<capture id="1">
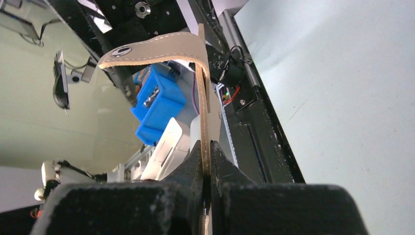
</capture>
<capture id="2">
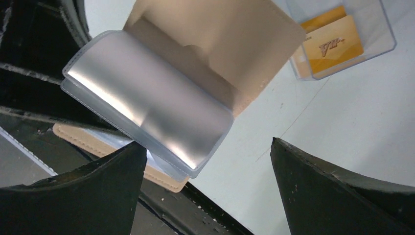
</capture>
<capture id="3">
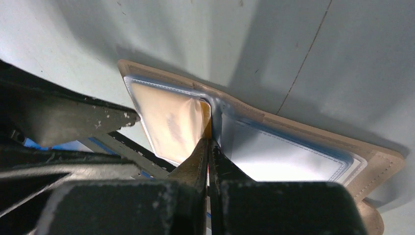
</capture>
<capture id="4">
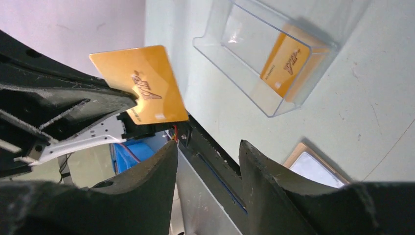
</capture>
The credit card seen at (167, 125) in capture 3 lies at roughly 15.2 cm from the camera.
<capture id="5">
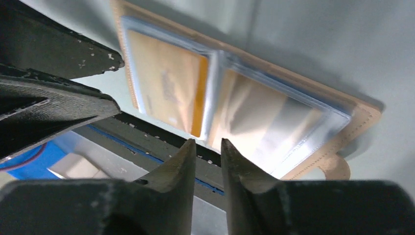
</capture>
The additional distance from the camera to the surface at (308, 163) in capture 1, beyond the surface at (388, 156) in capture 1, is 8.5 cm.
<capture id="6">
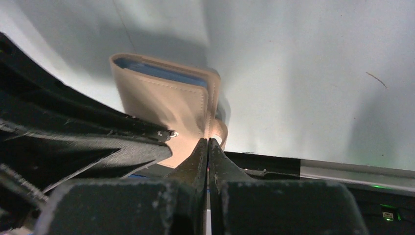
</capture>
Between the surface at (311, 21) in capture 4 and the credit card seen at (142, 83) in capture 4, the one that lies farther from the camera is the surface at (311, 21) in capture 4.
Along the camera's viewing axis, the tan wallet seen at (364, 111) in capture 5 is 10.3 cm out.
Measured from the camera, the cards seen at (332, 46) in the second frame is 27.9 cm away.
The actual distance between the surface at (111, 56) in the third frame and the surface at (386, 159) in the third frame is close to 16.4 cm.
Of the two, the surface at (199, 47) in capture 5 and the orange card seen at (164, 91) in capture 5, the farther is the orange card seen at (164, 91) in capture 5.
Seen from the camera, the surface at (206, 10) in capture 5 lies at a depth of 10.4 cm.
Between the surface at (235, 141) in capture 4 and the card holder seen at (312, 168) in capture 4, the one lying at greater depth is the surface at (235, 141) in capture 4.
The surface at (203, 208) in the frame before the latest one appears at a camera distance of 34.7 cm.
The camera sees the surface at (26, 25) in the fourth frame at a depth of 54.7 cm.
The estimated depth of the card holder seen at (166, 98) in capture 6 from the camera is 14.4 cm.
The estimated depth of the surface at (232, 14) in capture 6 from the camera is 11.0 cm.
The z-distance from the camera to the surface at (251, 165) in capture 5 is 9.5 cm.
